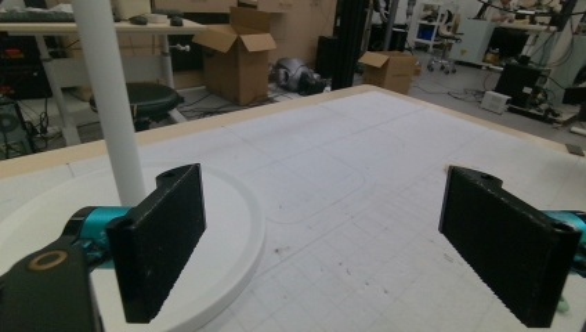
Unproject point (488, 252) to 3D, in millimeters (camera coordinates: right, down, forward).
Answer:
(52, 23, 79)

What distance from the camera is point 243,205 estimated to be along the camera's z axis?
28.2cm

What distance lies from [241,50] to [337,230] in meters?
2.15

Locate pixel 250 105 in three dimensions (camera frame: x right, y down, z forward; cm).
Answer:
(-33.9, -48.1, 240.7)

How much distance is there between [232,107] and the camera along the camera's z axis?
237.4cm

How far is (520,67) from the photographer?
8.543 feet

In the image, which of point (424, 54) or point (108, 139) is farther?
point (424, 54)

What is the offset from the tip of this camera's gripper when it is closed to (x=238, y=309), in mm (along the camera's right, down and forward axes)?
(-47, 89, 89)

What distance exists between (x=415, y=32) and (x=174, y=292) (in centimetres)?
481.7

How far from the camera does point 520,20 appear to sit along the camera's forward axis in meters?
3.66

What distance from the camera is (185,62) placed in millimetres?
2602

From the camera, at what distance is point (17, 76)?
83.48 inches

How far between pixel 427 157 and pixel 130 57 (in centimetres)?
184.4

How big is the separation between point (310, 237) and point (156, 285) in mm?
204

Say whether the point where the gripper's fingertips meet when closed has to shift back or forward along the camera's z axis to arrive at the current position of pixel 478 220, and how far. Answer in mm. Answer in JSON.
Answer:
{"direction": "back", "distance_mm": 30}

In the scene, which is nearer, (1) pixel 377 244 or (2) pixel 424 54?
(1) pixel 377 244

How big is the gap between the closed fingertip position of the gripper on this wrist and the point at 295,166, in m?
0.26

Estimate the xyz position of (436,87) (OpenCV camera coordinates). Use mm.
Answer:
(1554, -849, 3248)

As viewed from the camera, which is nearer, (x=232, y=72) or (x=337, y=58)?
(x=337, y=58)

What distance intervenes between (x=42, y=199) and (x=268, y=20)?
2.31 m

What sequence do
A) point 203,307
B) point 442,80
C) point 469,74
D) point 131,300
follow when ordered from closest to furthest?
point 131,300 < point 203,307 < point 442,80 < point 469,74

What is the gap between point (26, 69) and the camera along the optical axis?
6.979ft

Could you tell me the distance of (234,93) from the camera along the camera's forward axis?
240.4 cm

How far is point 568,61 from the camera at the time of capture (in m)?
2.56

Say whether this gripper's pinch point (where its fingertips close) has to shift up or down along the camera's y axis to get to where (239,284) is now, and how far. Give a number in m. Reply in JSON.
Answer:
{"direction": "down", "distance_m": 0.076}

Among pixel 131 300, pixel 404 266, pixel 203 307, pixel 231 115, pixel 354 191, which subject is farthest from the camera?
pixel 231 115

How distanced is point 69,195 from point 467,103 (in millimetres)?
3279
